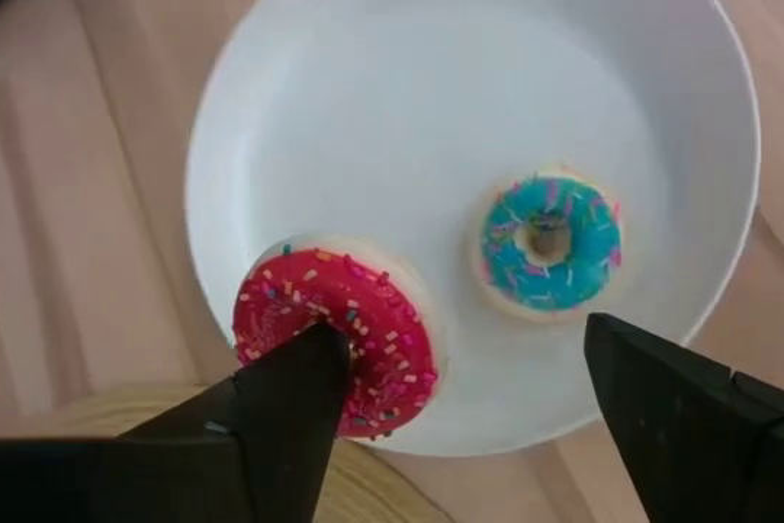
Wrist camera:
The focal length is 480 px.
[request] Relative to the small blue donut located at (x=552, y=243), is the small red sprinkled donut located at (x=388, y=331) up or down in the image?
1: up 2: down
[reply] 2: down
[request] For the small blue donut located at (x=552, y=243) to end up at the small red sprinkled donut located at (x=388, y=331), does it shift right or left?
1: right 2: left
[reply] 2: left
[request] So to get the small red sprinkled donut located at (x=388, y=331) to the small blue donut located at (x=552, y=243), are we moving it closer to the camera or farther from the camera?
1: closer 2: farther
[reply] 2: farther
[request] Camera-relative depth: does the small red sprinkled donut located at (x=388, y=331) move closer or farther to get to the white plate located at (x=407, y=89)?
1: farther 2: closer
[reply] 1: farther
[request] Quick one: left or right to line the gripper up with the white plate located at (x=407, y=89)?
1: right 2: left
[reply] 2: left
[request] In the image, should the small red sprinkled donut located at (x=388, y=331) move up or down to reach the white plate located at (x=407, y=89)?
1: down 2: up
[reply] 2: up
